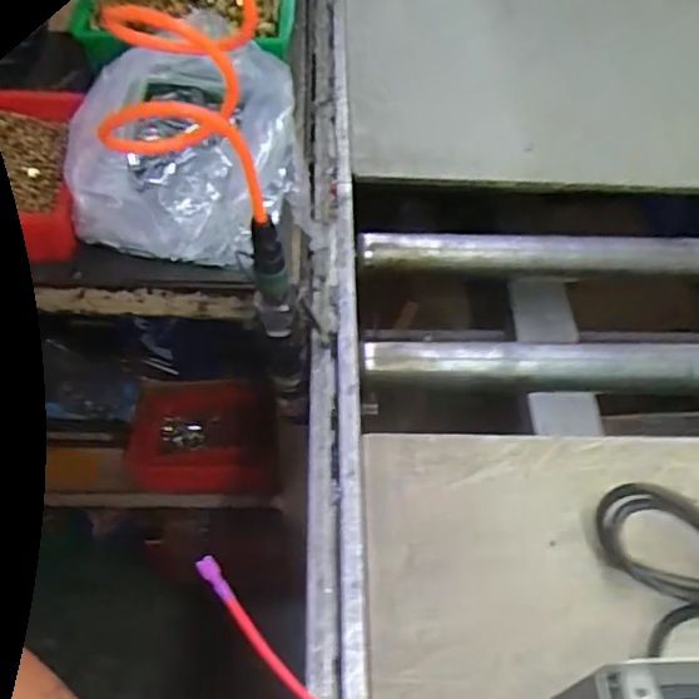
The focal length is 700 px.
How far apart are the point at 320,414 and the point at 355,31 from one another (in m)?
0.648

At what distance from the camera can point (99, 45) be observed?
777 mm

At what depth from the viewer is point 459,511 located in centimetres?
54.9

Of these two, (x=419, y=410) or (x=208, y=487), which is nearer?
(x=419, y=410)

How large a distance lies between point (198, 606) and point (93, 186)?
81.5 centimetres

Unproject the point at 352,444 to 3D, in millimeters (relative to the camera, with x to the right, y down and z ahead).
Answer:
(3, 78, 577)

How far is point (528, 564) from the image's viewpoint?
0.527 meters

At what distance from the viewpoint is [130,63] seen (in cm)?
67.6

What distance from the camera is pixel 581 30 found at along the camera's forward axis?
3.223ft

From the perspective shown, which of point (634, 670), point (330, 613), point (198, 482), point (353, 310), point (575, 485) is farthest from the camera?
point (198, 482)

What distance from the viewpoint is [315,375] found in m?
0.612

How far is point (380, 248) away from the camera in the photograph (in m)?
0.741

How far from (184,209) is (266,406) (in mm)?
358

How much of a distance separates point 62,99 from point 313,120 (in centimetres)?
27.9

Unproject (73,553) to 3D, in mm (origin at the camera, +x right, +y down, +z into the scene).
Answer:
(-495, 365, 1255)

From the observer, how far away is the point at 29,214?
25.13 inches

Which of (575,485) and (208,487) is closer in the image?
(575,485)

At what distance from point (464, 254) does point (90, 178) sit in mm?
379

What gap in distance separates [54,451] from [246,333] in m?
0.341

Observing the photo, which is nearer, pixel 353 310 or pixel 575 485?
pixel 575 485

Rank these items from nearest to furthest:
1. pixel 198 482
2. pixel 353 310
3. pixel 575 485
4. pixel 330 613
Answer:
1. pixel 330 613
2. pixel 575 485
3. pixel 353 310
4. pixel 198 482

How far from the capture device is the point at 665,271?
772mm

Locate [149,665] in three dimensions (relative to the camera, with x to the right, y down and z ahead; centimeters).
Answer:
(-33.3, 52.7, 116.5)
